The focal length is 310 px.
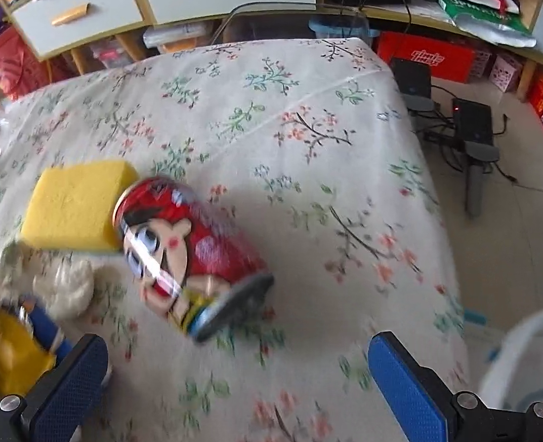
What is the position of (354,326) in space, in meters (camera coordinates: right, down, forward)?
(0.046, 0.056, 0.158)

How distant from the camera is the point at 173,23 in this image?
60.2 cm

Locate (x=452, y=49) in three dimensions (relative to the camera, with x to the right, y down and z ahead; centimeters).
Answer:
(48.9, -45.9, 63.8)

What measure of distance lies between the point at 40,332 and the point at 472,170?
65.9cm

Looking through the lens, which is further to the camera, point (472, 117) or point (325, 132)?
point (472, 117)

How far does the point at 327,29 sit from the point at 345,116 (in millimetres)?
576

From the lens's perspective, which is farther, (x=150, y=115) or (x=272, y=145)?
(x=150, y=115)

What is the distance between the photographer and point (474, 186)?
1.662ft

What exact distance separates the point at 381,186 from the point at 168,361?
0.17 metres

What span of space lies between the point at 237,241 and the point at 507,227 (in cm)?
63.1

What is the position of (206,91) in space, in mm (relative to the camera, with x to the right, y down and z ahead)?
(-55, -115, 255)

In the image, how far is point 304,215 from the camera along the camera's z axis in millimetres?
191

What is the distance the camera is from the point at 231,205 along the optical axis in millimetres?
199

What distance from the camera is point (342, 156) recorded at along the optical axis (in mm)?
210

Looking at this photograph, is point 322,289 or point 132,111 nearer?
point 322,289

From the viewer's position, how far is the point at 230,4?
554 mm

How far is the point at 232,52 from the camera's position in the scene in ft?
0.92

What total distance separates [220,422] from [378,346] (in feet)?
0.32

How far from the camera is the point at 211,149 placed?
223 millimetres

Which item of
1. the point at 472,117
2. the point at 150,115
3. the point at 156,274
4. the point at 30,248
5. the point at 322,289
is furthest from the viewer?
the point at 472,117

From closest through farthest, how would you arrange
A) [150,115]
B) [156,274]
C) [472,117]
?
[156,274] < [150,115] < [472,117]

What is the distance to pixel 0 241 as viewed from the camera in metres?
0.20

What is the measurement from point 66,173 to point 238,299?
0.16 meters
